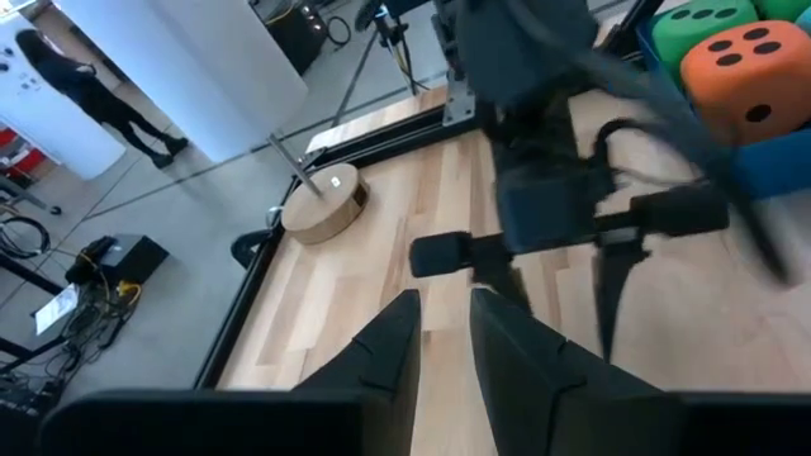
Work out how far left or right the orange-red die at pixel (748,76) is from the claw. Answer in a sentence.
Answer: Lining my fingers up with the orange-red die at pixel (748,76) takes a sideways move of 0.262 meters to the right.
